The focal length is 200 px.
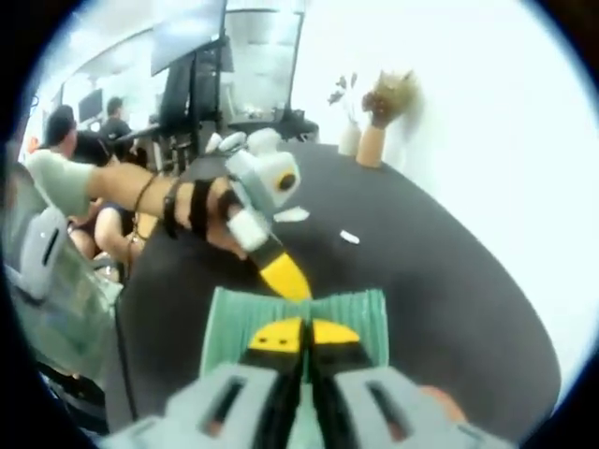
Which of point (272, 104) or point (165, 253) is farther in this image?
point (272, 104)

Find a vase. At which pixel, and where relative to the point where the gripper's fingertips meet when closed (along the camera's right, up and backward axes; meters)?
(372,142), offset (0.196, 0.319, -0.435)

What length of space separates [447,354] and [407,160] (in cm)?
61.1

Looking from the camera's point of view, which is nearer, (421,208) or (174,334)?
(174,334)

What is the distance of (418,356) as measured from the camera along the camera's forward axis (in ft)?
0.481

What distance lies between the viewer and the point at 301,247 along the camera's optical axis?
268mm

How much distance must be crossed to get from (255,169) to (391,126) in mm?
666

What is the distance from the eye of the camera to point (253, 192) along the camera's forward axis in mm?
202

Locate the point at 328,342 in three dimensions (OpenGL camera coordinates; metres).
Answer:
(0.010, -0.057, -0.083)

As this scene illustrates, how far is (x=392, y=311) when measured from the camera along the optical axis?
0.195m

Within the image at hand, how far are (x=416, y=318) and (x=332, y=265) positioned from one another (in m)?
0.127

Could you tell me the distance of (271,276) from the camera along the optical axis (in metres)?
0.125

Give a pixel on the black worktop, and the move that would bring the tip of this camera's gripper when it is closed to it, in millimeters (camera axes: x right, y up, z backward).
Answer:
(440, 282), offset (185, -28, -107)

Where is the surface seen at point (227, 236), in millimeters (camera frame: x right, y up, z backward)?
(-87, -12, -202)

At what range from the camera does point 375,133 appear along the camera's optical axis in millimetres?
545

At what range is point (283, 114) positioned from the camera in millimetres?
1250

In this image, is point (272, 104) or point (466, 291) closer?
point (466, 291)

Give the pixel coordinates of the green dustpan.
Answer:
(237,318)

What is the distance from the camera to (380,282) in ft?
0.755

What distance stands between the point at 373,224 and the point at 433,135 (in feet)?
1.294
